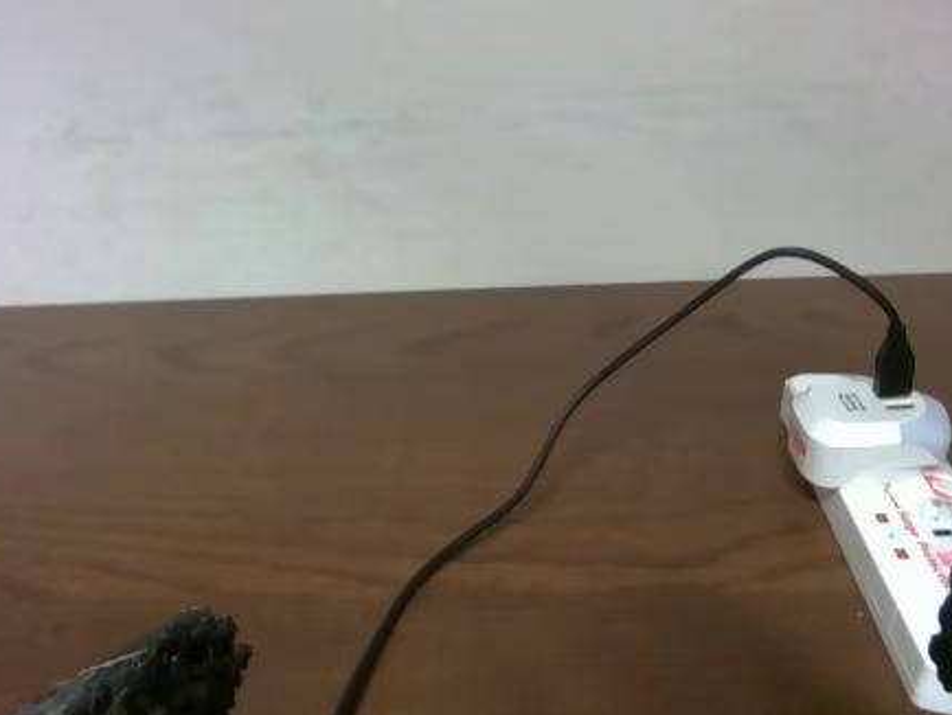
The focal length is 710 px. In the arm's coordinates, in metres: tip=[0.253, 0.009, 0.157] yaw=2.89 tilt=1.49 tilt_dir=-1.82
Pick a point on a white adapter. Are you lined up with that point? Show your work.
White adapter: pixel (869, 446)
Where the gripper would land if it went straight down: below the image
Offset right in the image: about 0.134 m
Offset up in the image: about 0.204 m
Image right, in the arm's axes = (cos(yaw), sin(yaw)) = (cos(2.89), sin(2.89)) = (-0.969, 0.249)
Image up, in the arm's axes = (-sin(yaw), cos(yaw)) = (-0.249, -0.969)
Move = offset right * image right + offset up * image up = 0.134 * (-0.969, 0.249) + 0.204 * (-0.249, -0.969) = (-0.181, -0.164) m
Goal = tip + move = (0.253, 0.009) + (-0.181, -0.164) = (0.072, -0.155) m
Length of the move = sqrt((-0.181)^2 + (-0.164)^2) = 0.244 m
Lined up (within 0.02 m)? 0.244 >= 0.02, so no
